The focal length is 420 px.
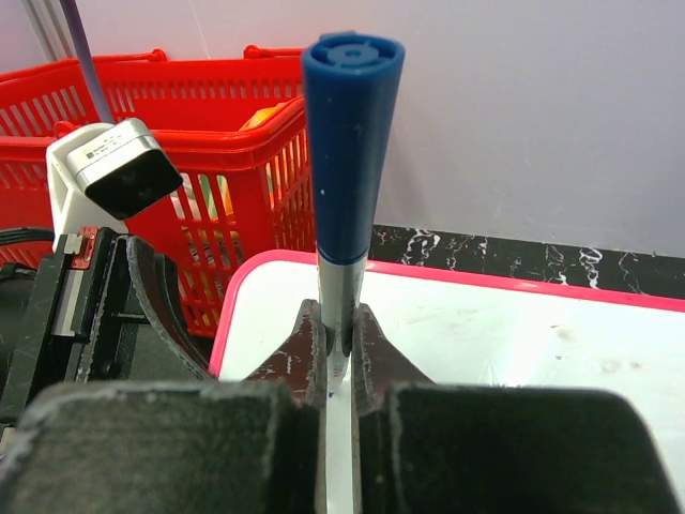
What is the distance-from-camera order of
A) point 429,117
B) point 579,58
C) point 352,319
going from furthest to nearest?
point 429,117
point 579,58
point 352,319

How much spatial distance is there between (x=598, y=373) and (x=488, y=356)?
0.161ft

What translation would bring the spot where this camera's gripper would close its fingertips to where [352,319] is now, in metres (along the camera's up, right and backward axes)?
(0.003, 0.003, 0.032)

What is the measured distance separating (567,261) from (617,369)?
37.4 centimetres

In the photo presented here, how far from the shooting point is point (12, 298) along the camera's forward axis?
0.18m

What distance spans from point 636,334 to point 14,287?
0.945 ft

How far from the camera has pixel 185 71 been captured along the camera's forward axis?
56.4cm

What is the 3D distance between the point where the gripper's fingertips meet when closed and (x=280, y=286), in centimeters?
6.6

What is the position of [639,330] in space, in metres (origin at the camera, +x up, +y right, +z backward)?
(-0.032, 0.137, -0.194)

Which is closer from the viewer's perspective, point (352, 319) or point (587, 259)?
point (352, 319)

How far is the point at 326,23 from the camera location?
495mm

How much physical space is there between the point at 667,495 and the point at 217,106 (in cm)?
62.8

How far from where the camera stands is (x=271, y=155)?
0.947 ft

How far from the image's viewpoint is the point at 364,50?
0.05 m

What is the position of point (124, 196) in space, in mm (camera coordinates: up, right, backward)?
(34, -115, -215)

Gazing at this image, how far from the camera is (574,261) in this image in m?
0.53

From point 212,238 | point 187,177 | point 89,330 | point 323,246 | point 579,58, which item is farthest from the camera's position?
point 579,58

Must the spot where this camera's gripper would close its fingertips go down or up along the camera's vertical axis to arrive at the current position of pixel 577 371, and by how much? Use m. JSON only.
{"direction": "down", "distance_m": 0.032}

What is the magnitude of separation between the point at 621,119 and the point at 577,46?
9.5 centimetres

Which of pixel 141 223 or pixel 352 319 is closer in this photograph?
pixel 352 319

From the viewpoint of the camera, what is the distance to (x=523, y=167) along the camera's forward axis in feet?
1.71

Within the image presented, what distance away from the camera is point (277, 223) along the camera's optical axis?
0.35 m

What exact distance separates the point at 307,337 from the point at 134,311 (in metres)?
0.12

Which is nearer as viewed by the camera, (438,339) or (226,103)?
(438,339)

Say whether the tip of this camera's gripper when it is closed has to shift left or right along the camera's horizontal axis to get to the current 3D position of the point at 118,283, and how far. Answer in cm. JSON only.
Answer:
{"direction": "left", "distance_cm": 10.3}

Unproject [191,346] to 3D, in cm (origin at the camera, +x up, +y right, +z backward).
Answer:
(-4.1, -7.6, -20.4)

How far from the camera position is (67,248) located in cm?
18.1
